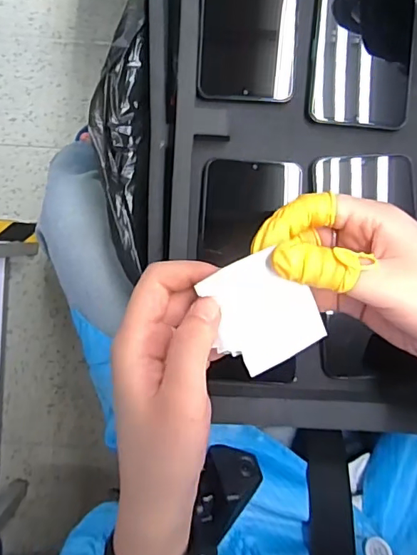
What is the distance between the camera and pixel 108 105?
1.319 feet

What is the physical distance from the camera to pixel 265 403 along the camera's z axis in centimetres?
36.8

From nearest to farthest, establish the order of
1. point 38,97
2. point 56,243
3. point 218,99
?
1. point 218,99
2. point 56,243
3. point 38,97

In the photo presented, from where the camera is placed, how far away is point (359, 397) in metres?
0.372

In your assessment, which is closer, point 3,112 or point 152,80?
point 152,80

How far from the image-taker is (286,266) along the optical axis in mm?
231

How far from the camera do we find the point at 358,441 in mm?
464

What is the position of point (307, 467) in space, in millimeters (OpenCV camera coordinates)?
(79, 147, 433)

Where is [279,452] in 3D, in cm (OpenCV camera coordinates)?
(5.9, 14.1, 44.8)

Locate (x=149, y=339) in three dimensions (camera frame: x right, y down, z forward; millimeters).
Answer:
(-29, 28, 248)

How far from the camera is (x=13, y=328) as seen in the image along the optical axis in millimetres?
1027

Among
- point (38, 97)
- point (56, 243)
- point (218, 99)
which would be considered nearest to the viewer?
point (218, 99)

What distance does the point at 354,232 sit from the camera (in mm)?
253

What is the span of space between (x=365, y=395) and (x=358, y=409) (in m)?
0.012

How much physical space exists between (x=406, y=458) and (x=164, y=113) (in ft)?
1.132

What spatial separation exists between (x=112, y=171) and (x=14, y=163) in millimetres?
692

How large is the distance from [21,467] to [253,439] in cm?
77.1

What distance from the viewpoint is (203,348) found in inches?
9.35

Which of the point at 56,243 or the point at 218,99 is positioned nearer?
the point at 218,99

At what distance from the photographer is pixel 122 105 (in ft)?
1.330

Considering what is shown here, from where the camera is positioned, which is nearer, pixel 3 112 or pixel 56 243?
pixel 56 243

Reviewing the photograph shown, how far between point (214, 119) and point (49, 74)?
0.788 meters

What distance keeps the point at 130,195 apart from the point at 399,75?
24.1 centimetres
